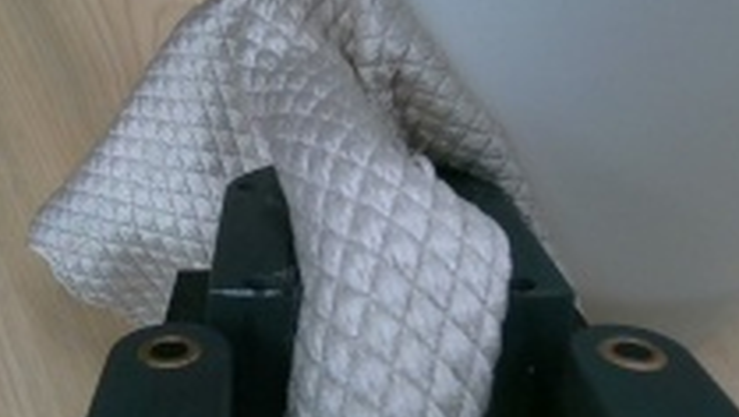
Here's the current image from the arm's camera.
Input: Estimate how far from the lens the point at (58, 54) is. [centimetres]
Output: 18.5
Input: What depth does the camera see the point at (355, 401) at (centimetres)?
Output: 7.0
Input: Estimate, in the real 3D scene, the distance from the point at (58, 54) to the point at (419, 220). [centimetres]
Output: 14.2
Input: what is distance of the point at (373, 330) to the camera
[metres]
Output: 0.072
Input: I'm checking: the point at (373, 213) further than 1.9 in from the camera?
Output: yes
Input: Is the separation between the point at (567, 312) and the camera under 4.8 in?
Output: yes
